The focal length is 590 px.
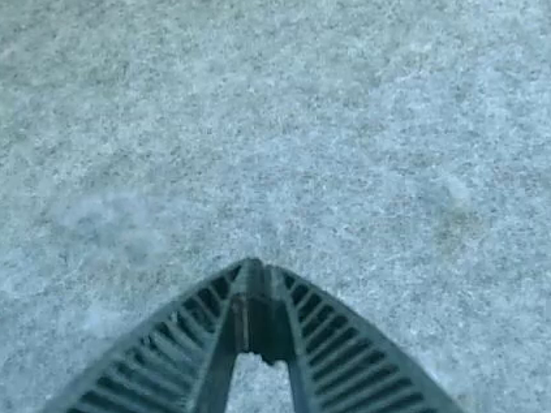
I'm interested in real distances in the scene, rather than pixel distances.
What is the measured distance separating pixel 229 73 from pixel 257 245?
7.3 cm

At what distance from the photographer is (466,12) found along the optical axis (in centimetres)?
21.7

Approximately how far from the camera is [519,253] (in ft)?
0.566

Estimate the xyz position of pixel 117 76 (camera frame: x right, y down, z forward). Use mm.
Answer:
(-62, -51, 230)

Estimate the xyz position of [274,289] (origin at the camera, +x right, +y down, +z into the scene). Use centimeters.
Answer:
(0.0, 1.6, 11.7)

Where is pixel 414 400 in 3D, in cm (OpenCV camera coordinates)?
(2.1, 2.9, 8.9)

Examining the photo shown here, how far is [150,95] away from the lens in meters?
0.222

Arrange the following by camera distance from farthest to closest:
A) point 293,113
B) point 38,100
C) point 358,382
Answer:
point 38,100, point 293,113, point 358,382

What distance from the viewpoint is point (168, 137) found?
0.696ft

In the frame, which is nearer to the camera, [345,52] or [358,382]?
[358,382]

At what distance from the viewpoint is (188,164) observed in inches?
8.08

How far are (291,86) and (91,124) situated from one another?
0.075 m

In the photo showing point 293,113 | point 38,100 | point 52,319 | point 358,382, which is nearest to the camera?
point 358,382

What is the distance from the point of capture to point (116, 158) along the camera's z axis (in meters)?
0.211

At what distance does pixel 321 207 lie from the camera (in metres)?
0.189

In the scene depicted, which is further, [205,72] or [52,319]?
[205,72]

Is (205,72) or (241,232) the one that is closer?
(241,232)

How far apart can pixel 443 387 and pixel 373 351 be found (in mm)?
74

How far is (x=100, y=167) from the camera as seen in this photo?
0.211 metres

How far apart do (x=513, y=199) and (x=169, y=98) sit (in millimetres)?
126

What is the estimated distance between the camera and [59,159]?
0.707 ft

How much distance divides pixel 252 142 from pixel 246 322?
0.326 feet

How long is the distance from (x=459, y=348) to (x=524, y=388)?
19 mm
